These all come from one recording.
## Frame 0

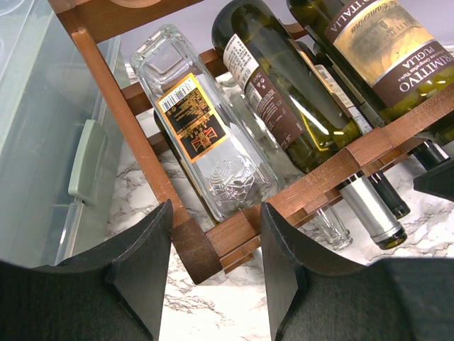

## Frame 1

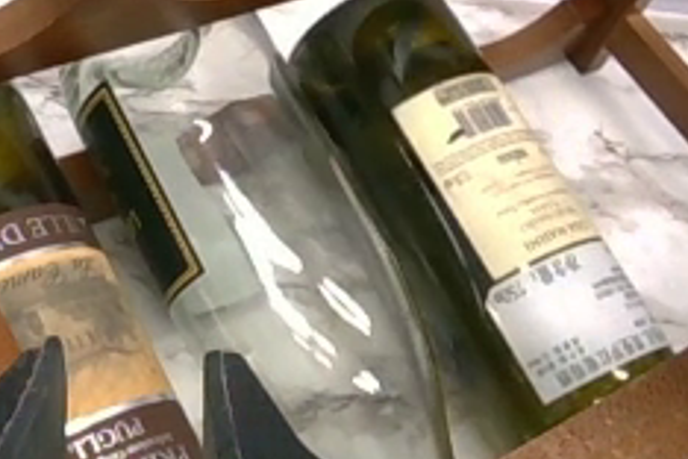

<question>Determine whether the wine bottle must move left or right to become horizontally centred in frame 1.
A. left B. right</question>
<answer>B.</answer>
